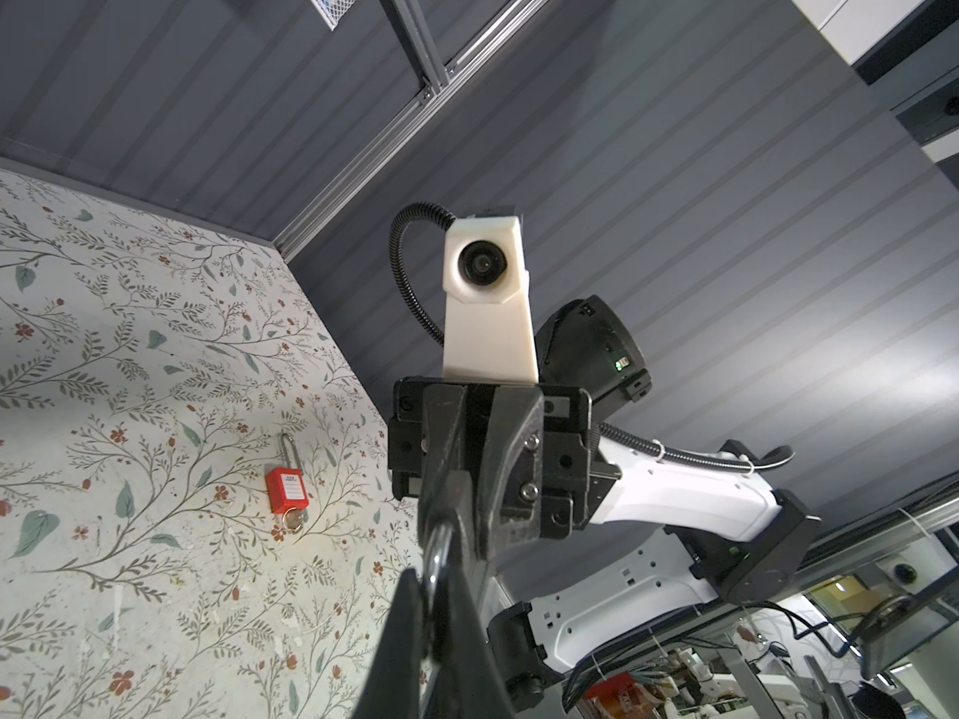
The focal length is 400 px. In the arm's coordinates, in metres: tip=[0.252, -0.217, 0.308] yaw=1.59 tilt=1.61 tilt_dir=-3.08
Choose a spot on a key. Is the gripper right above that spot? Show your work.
Key: pixel (437, 555)
Where the gripper would land: below the image
Error right in the image ≈ -0.001 m
Error up in the image ≈ 0.007 m
Image right, in the arm's axes = (cos(yaw), sin(yaw)) = (cos(1.59), sin(1.59)) = (-0.019, 1.000)
Image up, in the arm's axes = (-sin(yaw), cos(yaw)) = (-1.000, -0.019)
Move = error right × image right + error up × image up = -0.001 × (-0.019, 1.000) + 0.007 × (-1.000, -0.019) = (-0.007, -0.001) m
New position = tip + move = (0.252, -0.217) + (-0.007, -0.001) = (0.245, -0.218) m
Length of the move = √((-0.007)² + (-0.001)²) = 0.007 m
Lined up (within 0.02 m)? 0.007 < 0.02, so yes
